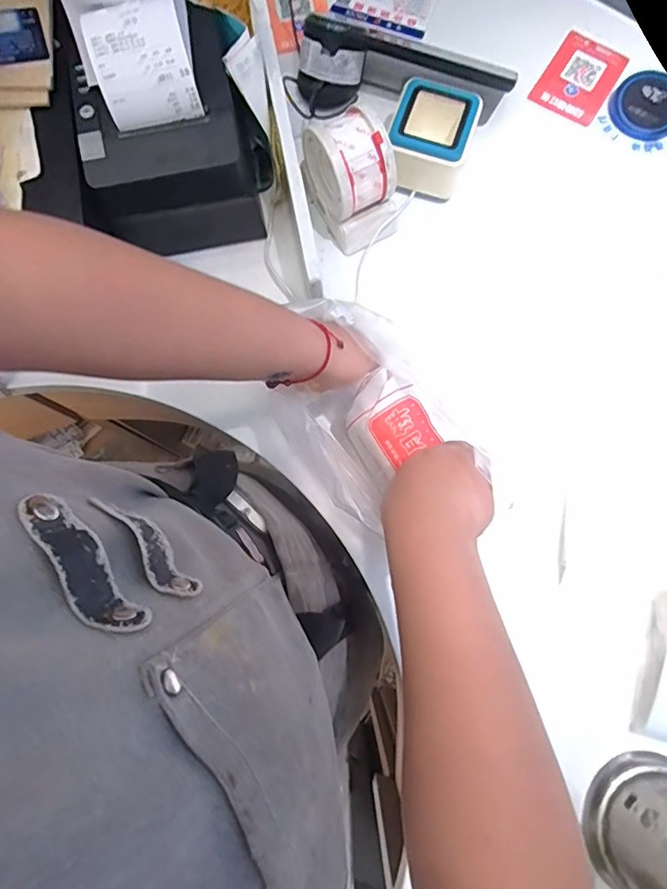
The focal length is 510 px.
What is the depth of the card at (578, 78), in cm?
59.4
